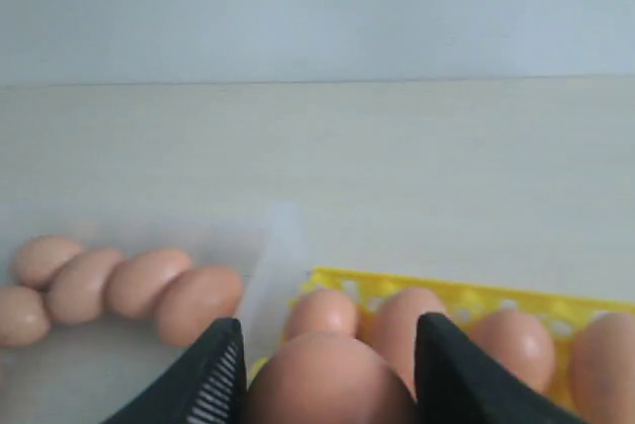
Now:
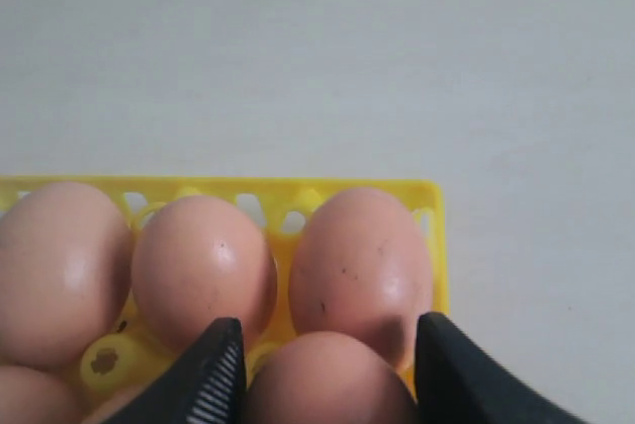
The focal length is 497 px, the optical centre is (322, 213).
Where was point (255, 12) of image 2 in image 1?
[469, 150]
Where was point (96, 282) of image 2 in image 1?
hidden
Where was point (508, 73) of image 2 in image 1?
out of view
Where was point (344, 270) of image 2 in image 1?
[621, 373]
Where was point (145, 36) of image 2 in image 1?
[385, 164]
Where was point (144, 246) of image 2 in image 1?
[483, 342]
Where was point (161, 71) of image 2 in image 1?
[402, 192]
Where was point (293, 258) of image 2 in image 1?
[575, 359]
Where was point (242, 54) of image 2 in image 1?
[463, 183]
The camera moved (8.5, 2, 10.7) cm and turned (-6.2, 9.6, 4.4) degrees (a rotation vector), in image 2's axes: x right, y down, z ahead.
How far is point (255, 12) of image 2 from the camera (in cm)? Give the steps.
Match in image 1: (469, 150)
Lens distortion: small
Without the rotation = (469, 150) rotated by (6.2, -9.6, -4.4) degrees = (377, 90)
Parallax in x = 377 - 255 = 122 px
Pixels from centre = 377 - 322 = 55 px
Depth = (focal length * move right - pixels from centre * move ahead) / parallax = (497 * 8.5 - 55 * 10.7) / 122 = (4224.5 - 588.5) / 122 = 3636 / 122 = 29.8 cm
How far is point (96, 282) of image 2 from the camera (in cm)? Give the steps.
Match in image 1: hidden, so can't triangulate
Estimated depth: about 14.2 cm
